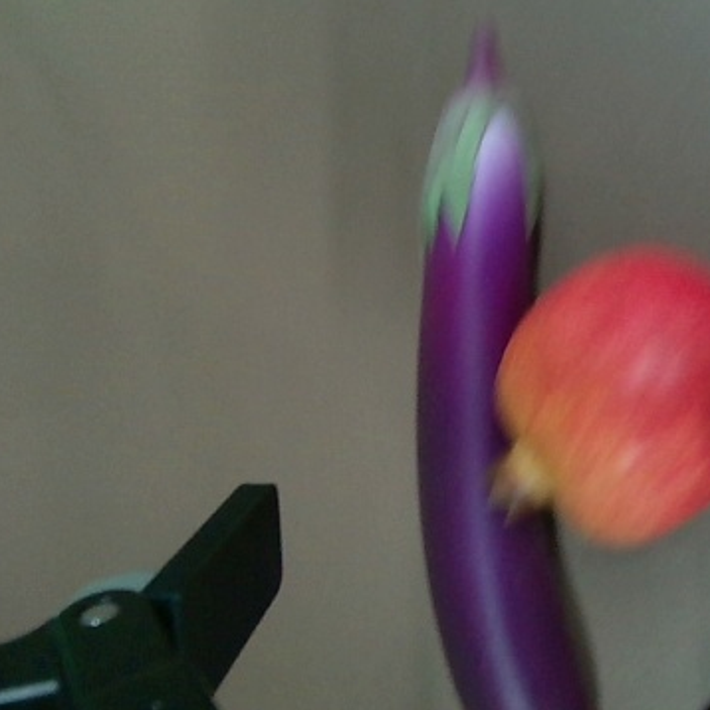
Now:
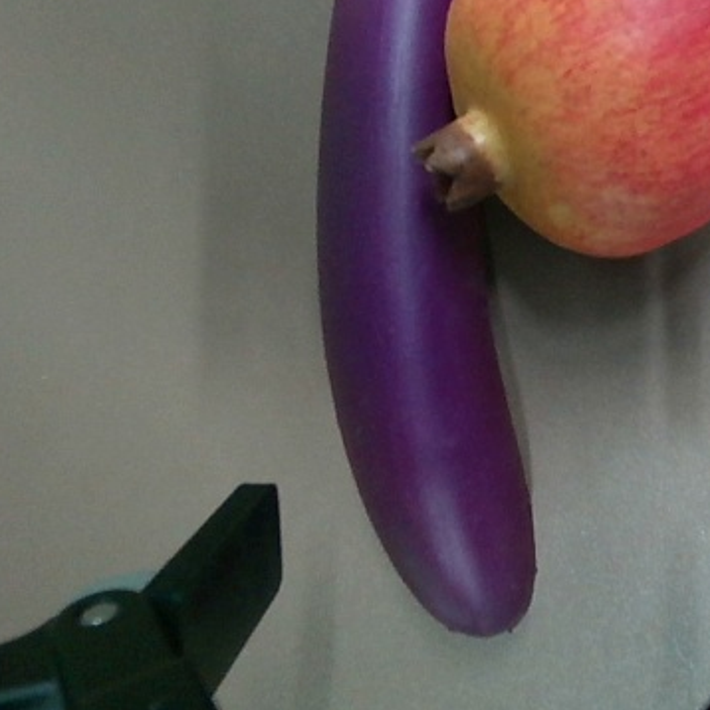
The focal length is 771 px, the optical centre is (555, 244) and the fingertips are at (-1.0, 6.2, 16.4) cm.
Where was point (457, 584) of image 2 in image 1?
out of view
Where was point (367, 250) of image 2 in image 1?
[455, 538]
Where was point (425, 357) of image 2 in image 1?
[501, 610]
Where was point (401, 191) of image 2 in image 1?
[476, 496]
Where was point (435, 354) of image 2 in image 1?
[508, 605]
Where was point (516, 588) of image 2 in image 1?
out of view
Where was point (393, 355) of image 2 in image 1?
[478, 611]
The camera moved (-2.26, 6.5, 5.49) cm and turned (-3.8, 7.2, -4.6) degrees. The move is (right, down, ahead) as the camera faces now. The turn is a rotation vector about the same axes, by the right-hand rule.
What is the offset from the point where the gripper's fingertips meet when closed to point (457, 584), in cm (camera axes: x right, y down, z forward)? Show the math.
Same point in image 1: out of view, so can't triangulate
Depth by eye ≈ 17.3 cm
Right of the camera = (x − centre x) × depth ÷ focal length = (457 − 555) × 17.3 ÷ 771 = -2.2 cm
Down from the camera = (y − centre y) × depth ÷ focal length = (584 − 244) × 17.3 ÷ 771 = 7.6 cm
From the fingertips = (right, down, depth) − fingertips = (-2.2, 7.6, 17.3) − (-1.0, 6.2, 16.4) = (-1.2, 1.4, 0.9) cm
Between the fingers? maybe
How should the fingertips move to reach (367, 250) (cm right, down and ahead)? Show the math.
Same point in image 1: (455, 538)
Lens distortion: small
Corrected for the turn = (455, 538) rotated by (3.8, -7.2, 4.6) degrees = (336, 475)
Parallax in y = 475 − 250 = 225 px
Pixels from centre = 475 − 244 = 231 px
Depth = (focal length × move down − pixels from centre × move ahead) ÷ parallax = (771 × 6.5 − 231 × 5.49) ÷ 225 = (5011.5 − 1268.19) ÷ 225 = 3743.31 ÷ 225 = 16.6 cm
Right of the camera = (x − centre x) × depth ÷ focal length = (367 − 555) × 16.6 ÷ 771 = -4.0 cm
Down from the camera = (y − centre y) × depth ÷ focal length = (250 − 244) × 16.6 ÷ 771 = 0.1 cm
From the fingertips = (right, down, depth) − fingertips = (-4.0, 0.1, 16.6) − (-1.0, 6.2, 16.4) = (-3.0, -6.1, 0.2) cm
Between the fingers? no
